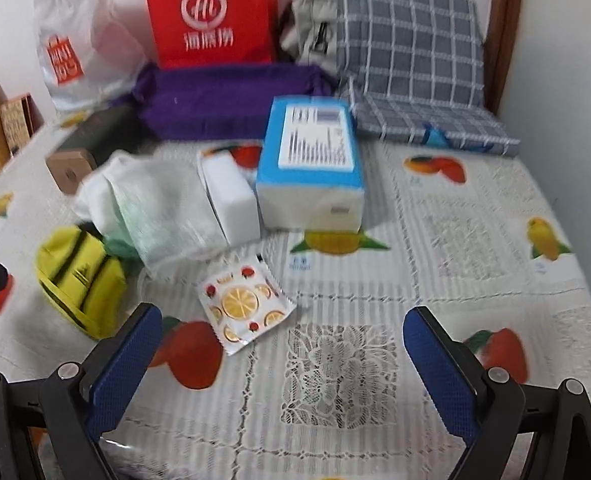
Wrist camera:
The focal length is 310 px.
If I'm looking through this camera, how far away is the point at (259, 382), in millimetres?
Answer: From the lens, the point at (259, 382) is about 196 millimetres away.
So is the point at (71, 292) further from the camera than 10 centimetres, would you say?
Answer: yes
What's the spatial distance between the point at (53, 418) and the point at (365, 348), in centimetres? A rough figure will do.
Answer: The Euclidean distance from the point at (53, 418) to the point at (365, 348) measures 20 centimetres.
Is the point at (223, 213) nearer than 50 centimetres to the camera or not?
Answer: yes
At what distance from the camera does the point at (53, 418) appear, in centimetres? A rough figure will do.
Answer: The z-distance from the camera to the point at (53, 418) is 4 centimetres.
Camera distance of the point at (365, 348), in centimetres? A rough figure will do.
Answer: The point at (365, 348) lies at roughly 21 centimetres from the camera.
